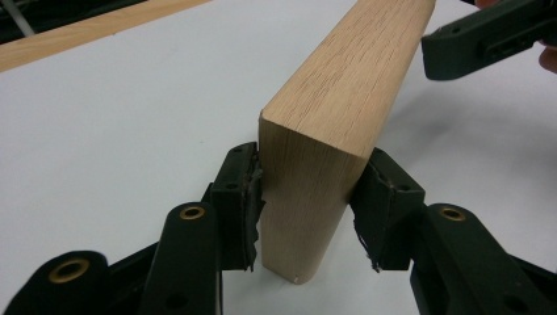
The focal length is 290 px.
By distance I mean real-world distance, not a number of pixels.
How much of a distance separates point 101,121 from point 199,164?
0.314 feet

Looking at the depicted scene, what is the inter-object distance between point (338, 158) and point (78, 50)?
1.085 feet

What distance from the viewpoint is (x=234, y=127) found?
23.4 centimetres

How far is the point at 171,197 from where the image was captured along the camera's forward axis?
192 mm

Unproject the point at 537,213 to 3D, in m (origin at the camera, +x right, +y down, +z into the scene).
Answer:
(0.182, 0.039, 0.197)

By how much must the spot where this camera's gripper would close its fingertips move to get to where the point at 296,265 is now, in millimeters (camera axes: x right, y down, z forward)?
(-2, 44, 19)

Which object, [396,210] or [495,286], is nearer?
[495,286]

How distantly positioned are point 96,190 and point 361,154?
189 millimetres

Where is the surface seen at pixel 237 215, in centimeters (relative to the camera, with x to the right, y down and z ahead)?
(-1.0, 1.5, 7.4)

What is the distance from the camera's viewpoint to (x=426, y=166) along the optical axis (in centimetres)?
21.8

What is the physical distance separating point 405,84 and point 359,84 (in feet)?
0.735

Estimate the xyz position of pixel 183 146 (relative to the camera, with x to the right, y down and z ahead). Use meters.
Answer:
(-0.072, -0.008, 0.219)

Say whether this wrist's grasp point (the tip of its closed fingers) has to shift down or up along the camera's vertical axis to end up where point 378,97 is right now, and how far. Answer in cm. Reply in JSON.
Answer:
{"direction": "up", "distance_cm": 2.4}

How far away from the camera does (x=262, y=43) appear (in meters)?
0.313

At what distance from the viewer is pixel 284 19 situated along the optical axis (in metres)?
0.353

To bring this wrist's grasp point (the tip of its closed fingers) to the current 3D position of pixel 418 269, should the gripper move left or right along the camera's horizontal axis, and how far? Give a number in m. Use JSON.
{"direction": "right", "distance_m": 0.025}

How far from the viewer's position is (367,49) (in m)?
0.097

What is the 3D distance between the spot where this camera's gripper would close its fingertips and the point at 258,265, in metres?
0.082

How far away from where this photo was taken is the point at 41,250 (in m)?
0.167

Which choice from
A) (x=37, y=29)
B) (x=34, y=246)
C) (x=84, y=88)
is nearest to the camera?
(x=34, y=246)

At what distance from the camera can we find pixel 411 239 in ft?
0.240

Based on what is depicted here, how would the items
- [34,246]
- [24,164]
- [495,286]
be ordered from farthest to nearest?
1. [24,164]
2. [34,246]
3. [495,286]

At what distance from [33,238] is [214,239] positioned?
0.175m

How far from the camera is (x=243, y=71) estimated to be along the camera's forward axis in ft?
0.923

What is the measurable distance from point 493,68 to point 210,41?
0.307 m

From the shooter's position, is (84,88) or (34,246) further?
(84,88)

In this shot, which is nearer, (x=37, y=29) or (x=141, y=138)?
(x=141, y=138)
